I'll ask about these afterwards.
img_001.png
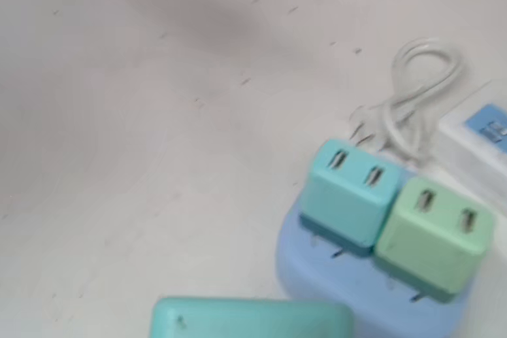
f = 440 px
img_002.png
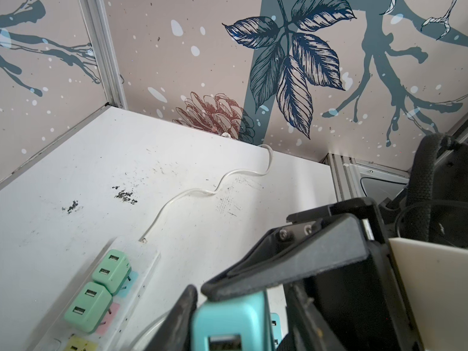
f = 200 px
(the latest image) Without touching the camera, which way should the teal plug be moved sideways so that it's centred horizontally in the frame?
right

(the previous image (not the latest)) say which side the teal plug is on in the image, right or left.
right

